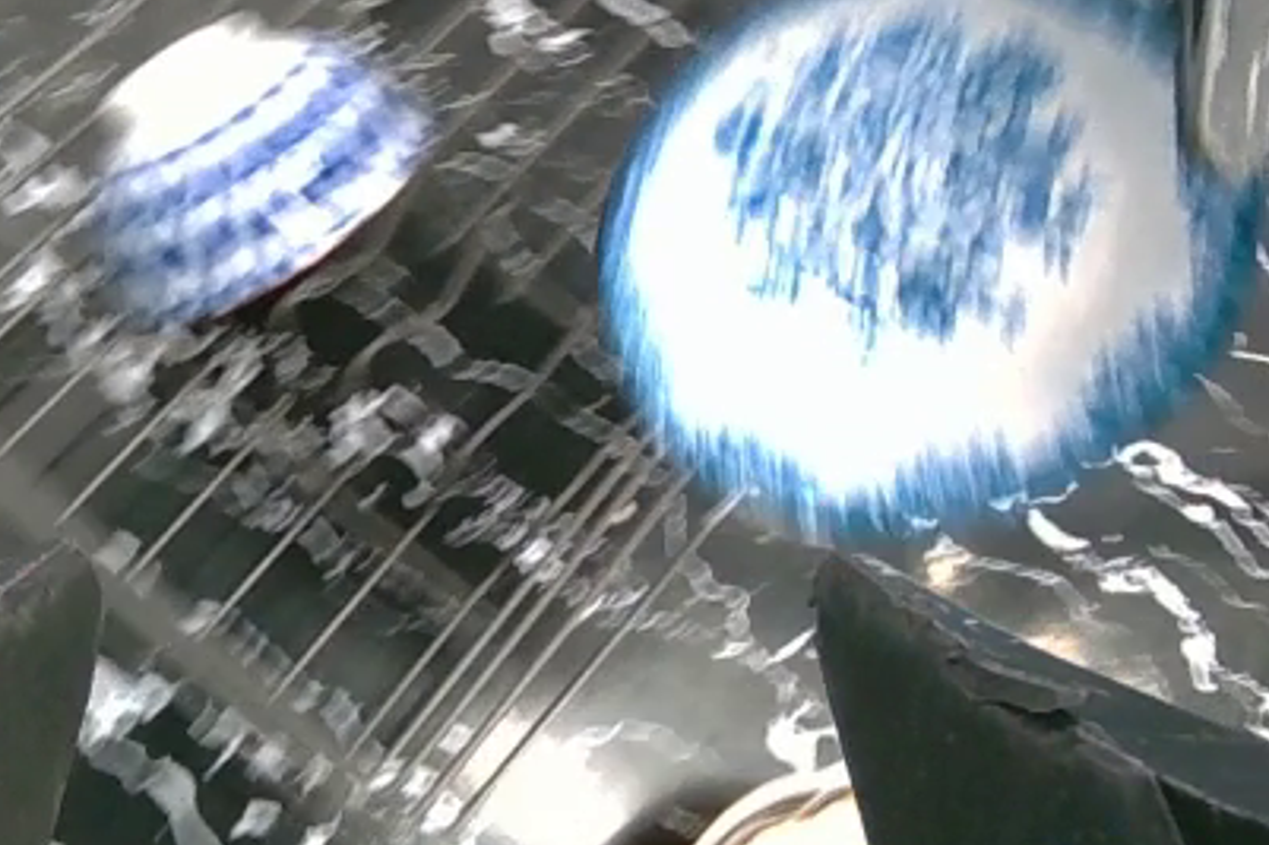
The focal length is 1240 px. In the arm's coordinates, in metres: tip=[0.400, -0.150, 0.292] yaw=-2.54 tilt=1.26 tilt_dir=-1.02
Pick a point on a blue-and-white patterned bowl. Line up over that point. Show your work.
Blue-and-white patterned bowl: pixel (257, 143)
Going straight down, the gripper lands at: (340, 793)
Offset right in the image ≈ -0.038 m
Offset up in the image ≈ 0.168 m
Image right, in the arm's axes = (cos(yaw), sin(yaw)) = (cos(-2.54), sin(-2.54)) = (-0.824, -0.566)
Image up, in the arm's axes = (-sin(yaw), cos(yaw)) = (0.566, -0.824)
Move = offset right * image right + offset up * image up = -0.038 * (-0.824, -0.566) + 0.168 * (0.566, -0.824) = (0.126, -0.117) m
Goal = tip + move = (0.400, -0.150) + (0.126, -0.117) = (0.526, -0.267) m
Length of the move = sqrt(0.126^2 + (-0.117)^2) = 0.172 m
Lined up before moving (within 0.02 m)? 0.172 >= 0.02, so no
